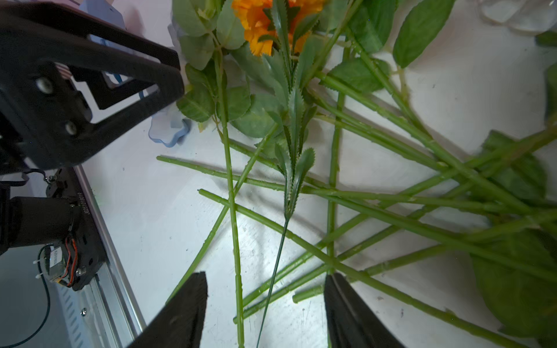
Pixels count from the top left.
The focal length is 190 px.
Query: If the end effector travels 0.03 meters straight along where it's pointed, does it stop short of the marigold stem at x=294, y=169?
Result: Yes
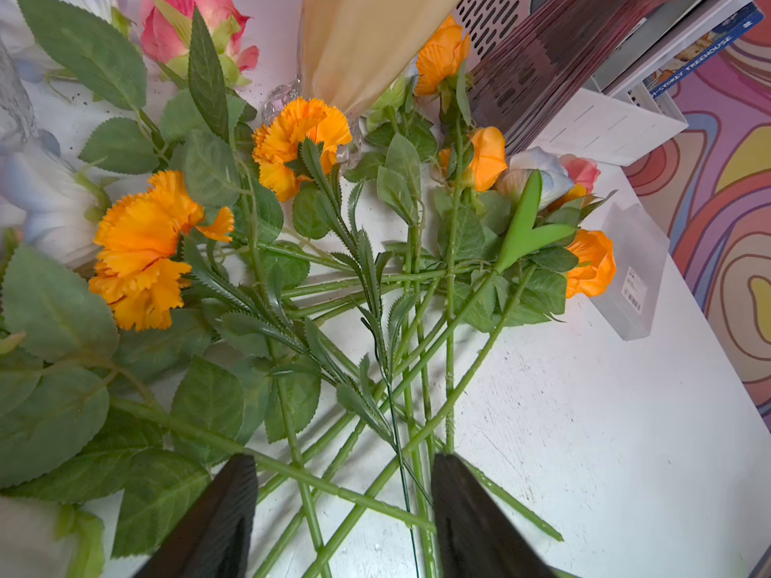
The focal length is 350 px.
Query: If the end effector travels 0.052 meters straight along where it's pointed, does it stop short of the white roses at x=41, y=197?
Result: Yes
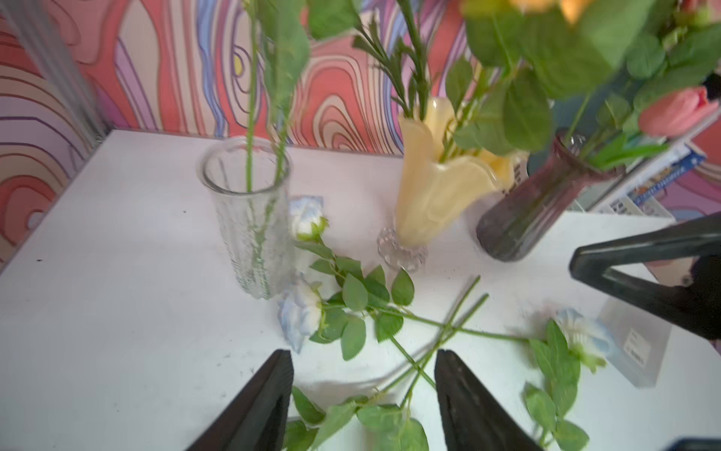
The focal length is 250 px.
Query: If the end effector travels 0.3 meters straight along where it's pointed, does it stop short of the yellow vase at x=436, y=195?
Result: No
